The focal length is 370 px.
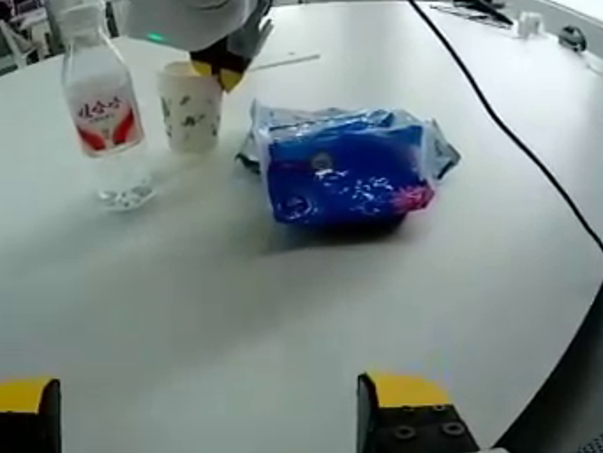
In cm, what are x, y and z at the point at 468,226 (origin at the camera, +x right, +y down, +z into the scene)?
(14.4, 0.1, 29.7)

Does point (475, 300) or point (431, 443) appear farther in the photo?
point (475, 300)

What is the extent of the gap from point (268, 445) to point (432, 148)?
30.9 centimetres

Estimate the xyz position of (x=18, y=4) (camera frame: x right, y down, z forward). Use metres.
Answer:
(-2.162, -1.853, 1.956)

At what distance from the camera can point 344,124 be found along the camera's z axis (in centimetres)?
31.7

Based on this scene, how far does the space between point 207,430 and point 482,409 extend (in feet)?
0.512

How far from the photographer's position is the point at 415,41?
0.776 m

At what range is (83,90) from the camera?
21.9cm

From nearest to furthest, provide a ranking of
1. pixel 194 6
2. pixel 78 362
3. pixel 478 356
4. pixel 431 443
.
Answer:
pixel 431 443 < pixel 194 6 < pixel 78 362 < pixel 478 356

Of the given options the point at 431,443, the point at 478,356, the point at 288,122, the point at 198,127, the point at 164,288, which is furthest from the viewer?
the point at 288,122

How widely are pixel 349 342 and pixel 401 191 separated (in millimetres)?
124

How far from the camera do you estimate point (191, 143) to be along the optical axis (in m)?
0.342

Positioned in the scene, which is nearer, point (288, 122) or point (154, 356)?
point (154, 356)

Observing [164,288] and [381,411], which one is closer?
[381,411]

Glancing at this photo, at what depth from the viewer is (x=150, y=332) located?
211 mm

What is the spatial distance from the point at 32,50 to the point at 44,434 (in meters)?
2.962

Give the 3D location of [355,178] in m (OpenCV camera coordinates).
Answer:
(0.042, -0.036, 0.286)

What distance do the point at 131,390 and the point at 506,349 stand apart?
0.769 feet

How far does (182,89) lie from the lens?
0.989 ft

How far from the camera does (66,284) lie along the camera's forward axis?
0.232 meters

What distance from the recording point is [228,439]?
166 mm

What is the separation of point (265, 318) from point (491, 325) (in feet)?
0.505

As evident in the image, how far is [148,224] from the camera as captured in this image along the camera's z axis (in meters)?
0.286
